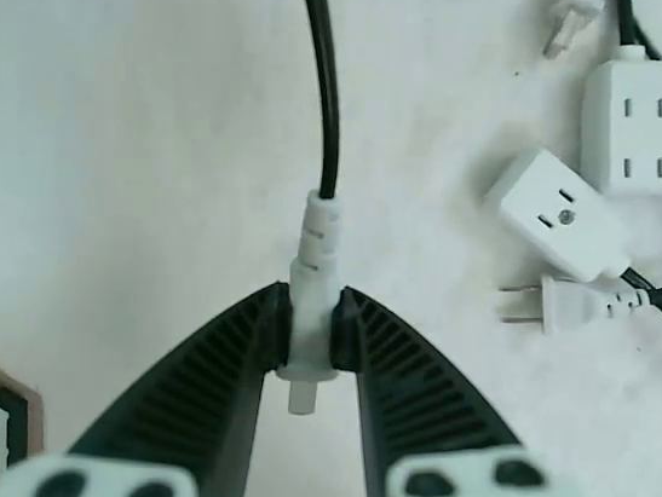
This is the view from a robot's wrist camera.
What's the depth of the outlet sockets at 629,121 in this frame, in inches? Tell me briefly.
From where the picture was taken, the outlet sockets at 629,121 is about 7.6 in away.
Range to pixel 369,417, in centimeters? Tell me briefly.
Pixel 369,417 sits 9.4 cm from the camera.
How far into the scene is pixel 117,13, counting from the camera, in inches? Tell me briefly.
The distance from the camera to pixel 117,13 is 8.7 in.
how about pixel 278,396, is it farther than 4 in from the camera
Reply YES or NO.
YES
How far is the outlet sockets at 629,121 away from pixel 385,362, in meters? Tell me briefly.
The distance from the outlet sockets at 629,121 to pixel 385,362 is 0.147 m.
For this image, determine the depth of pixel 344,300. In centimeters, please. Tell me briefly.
The camera sees pixel 344,300 at a depth of 13.0 cm.
